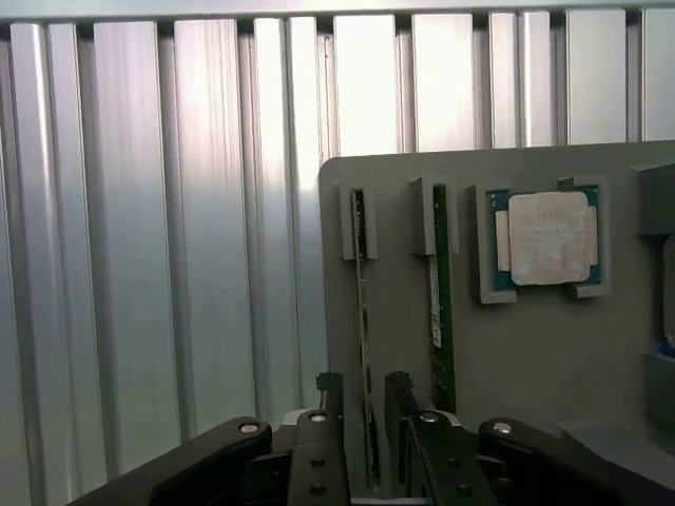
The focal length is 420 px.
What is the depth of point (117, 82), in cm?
20.7
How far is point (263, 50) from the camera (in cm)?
20.8
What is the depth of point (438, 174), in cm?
20.4
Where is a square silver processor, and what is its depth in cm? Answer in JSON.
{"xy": [552, 241], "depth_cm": 19.4}
